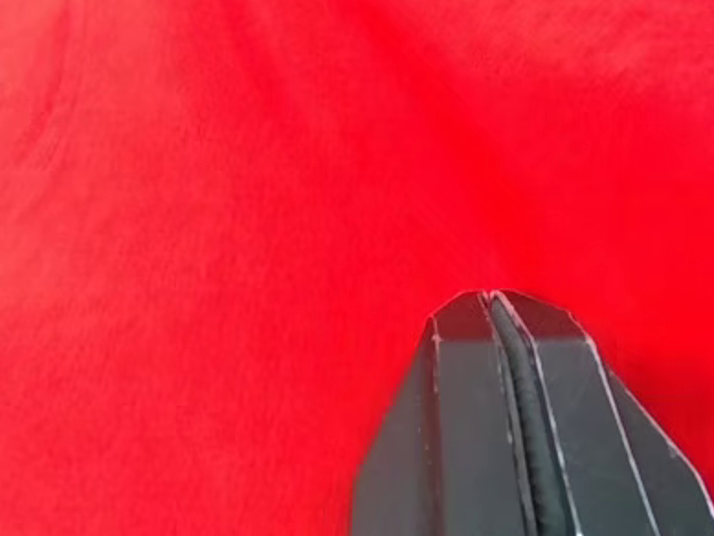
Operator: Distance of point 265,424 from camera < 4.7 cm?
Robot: no
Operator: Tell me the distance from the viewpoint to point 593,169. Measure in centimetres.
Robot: approximately 9.1 cm
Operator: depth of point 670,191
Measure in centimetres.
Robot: approximately 8.3 cm
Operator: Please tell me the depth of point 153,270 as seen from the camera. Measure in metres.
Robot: approximately 0.112 m
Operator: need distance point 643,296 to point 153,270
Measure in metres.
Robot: approximately 0.071 m
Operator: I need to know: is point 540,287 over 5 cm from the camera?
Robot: yes
